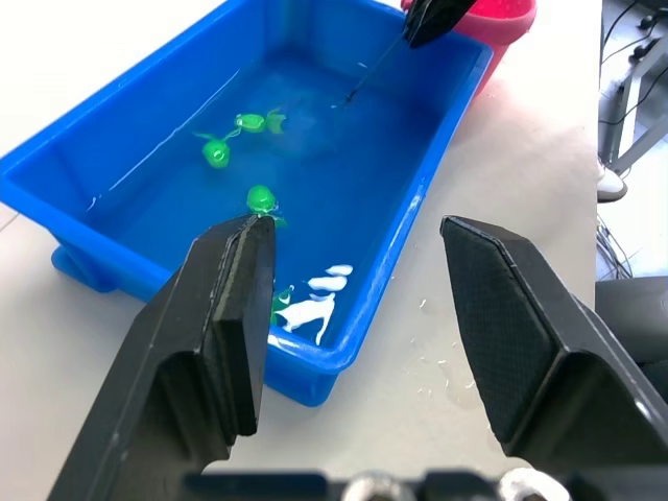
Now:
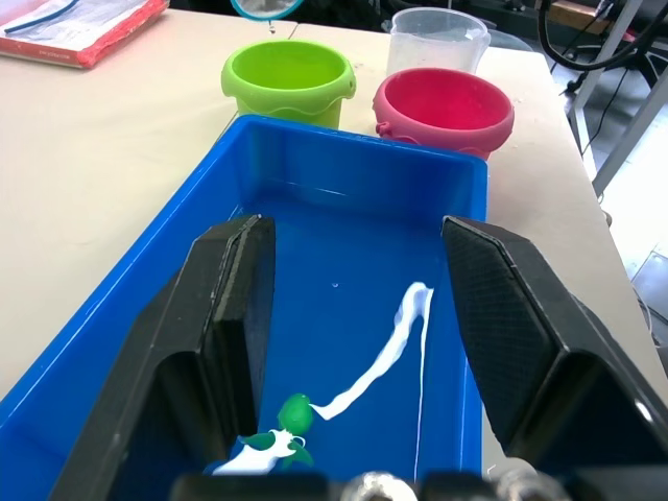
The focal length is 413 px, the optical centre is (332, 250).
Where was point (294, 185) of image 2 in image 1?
[317, 50]
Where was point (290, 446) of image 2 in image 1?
hidden
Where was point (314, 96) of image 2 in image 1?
out of view
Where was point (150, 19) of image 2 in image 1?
out of view
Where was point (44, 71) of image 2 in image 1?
out of view
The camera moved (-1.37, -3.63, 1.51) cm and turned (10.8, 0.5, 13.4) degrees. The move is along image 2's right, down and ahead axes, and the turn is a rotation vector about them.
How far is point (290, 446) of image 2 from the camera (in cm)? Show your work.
In image 1: hidden, so can't triangulate
Depth ≈ 20.4 cm
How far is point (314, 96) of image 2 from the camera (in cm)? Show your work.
In image 1: out of view, so can't triangulate
Depth ≈ 32.8 cm
